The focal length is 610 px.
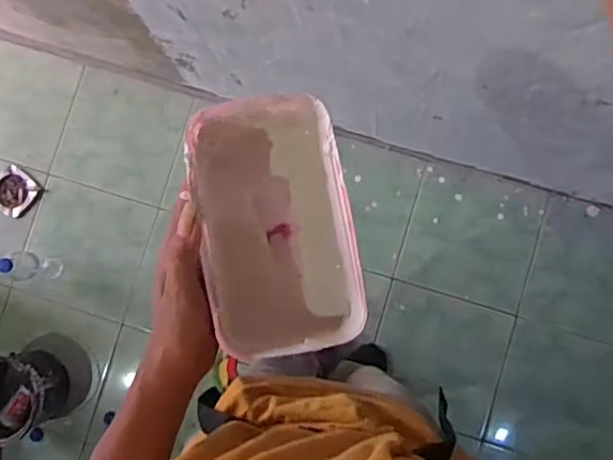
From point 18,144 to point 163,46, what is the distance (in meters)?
0.526

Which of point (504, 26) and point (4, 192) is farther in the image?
point (4, 192)

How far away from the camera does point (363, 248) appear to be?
1500 millimetres

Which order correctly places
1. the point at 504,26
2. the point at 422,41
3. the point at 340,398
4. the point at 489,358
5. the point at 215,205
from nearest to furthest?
the point at 215,205, the point at 340,398, the point at 504,26, the point at 422,41, the point at 489,358

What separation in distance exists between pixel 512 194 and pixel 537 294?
9.37 inches

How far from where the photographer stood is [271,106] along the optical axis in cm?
46.5

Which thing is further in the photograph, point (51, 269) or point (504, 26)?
point (51, 269)

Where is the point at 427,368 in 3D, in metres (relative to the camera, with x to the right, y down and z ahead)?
(0.274, 0.315, 1.411)

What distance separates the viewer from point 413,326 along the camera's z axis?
1.429 meters

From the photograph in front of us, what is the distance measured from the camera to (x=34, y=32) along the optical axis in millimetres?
1379

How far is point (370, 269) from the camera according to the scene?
147.4cm

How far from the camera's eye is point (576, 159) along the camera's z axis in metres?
1.339

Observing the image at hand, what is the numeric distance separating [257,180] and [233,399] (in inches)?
8.33

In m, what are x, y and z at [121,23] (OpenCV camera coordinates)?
(-0.371, -0.415, 1.211)

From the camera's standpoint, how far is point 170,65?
53.43 inches

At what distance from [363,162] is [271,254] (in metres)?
1.026

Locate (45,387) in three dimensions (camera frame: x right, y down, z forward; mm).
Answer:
(-588, 356, 1354)

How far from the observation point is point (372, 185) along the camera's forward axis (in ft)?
4.909

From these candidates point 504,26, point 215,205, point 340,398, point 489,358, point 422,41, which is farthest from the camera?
point 489,358

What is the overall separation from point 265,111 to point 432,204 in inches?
41.71

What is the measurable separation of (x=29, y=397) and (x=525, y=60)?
1.173 meters

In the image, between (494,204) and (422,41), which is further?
(494,204)

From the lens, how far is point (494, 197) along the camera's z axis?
57.38 inches
